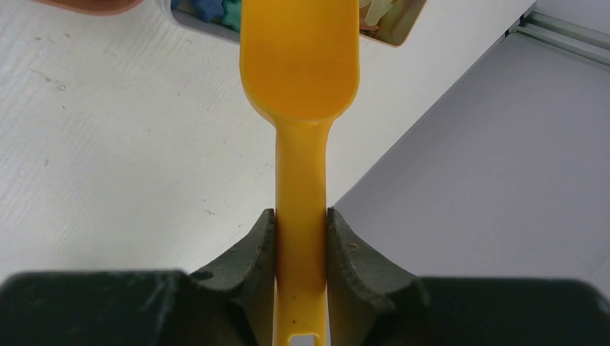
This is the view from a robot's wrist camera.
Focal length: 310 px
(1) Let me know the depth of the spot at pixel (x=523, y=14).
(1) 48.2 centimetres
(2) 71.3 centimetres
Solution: 1
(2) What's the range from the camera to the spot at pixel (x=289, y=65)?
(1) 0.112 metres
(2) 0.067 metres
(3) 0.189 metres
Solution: 1
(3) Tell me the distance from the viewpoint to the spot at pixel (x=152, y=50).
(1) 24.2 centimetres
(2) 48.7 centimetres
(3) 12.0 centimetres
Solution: 1
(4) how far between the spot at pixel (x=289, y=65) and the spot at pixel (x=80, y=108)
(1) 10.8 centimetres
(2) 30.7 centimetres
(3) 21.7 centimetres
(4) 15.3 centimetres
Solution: 3
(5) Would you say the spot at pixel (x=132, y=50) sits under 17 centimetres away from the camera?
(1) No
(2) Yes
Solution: 1
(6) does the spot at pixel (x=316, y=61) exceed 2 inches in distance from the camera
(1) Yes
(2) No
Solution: 1
